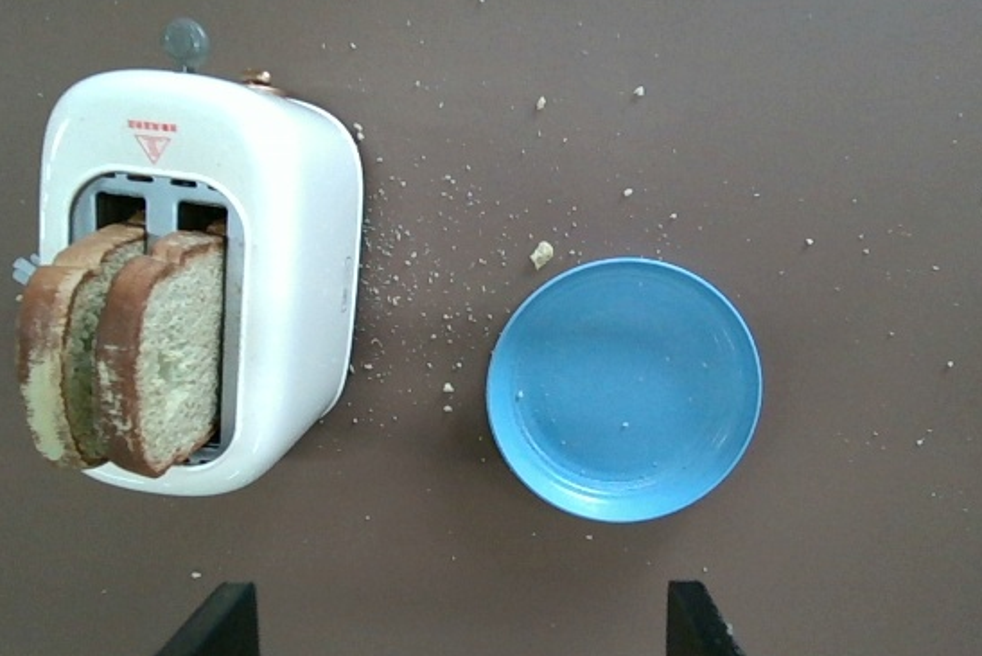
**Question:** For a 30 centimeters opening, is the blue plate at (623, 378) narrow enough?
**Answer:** Yes

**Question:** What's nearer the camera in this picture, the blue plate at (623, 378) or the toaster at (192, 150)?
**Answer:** The toaster is closer to the camera.

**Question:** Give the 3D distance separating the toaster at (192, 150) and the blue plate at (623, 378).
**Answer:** My estimate is 12.7 inches.

